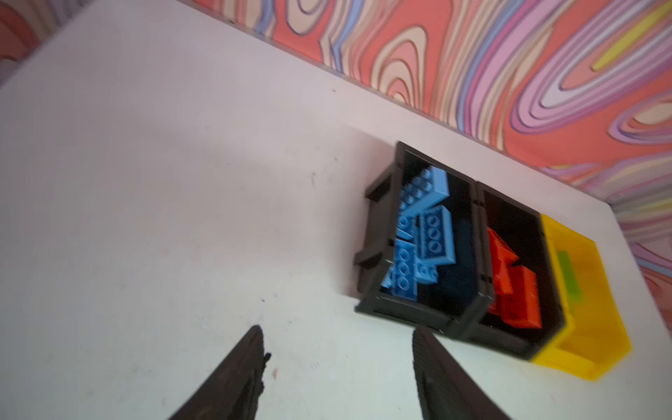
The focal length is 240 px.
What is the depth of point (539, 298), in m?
0.295
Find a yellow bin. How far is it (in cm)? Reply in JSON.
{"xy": [586, 347], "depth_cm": 33.2}
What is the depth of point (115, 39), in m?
0.287
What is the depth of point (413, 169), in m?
0.299
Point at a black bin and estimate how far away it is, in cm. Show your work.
Position in the image: (453, 302)
Edge pixels: (442, 334), (485, 185)
Size in pixels = √((485 - 442)² + (334 - 185)²) = 155 px
Real size ≈ 18.1 cm
Depth = focal length · real size / size in pixels = 240 · 18.1 / 155 = 28.0 cm
